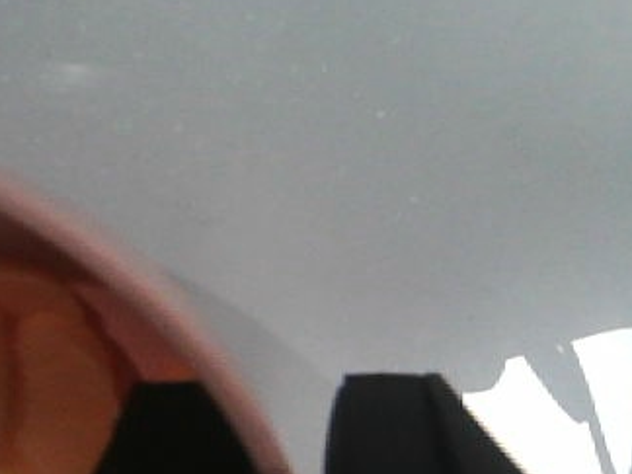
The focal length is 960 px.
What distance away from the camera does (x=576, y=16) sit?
147 millimetres

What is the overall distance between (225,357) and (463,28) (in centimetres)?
6.4

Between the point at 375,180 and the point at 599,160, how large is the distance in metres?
0.034

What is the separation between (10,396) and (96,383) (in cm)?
1.5

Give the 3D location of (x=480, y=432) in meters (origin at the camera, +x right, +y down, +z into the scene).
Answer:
(0.017, 0.020, 0.100)

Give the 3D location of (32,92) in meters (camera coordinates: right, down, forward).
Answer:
(-0.046, -0.023, 0.151)

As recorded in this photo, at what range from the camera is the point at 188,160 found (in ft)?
0.498

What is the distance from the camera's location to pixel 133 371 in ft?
0.492

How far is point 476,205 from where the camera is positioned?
15.2 cm

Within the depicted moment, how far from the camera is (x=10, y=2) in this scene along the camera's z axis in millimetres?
149

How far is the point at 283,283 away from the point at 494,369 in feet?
0.120

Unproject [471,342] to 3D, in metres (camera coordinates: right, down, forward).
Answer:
(0.025, 0.017, 0.156)

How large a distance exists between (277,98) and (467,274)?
0.041 metres

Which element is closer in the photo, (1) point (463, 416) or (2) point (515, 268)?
(1) point (463, 416)

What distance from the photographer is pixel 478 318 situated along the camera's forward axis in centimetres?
15.6

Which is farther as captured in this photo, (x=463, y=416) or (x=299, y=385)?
(x=299, y=385)

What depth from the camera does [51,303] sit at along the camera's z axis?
150mm

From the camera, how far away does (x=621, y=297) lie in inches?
6.09

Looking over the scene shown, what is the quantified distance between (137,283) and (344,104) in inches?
1.69

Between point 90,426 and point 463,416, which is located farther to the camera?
point 90,426

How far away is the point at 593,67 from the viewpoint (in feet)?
0.486
